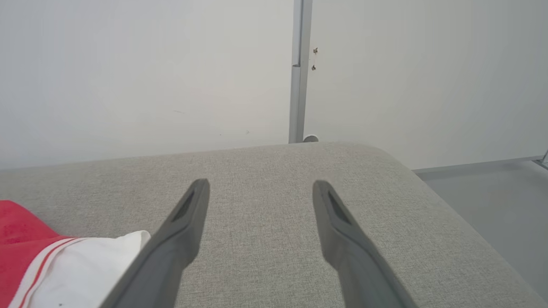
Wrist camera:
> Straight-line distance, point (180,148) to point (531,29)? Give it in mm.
961
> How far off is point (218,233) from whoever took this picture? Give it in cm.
27.4
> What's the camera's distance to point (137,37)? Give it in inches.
17.8
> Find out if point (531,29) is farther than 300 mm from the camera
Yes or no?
yes
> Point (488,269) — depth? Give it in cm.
26.6
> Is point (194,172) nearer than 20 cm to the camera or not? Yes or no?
no
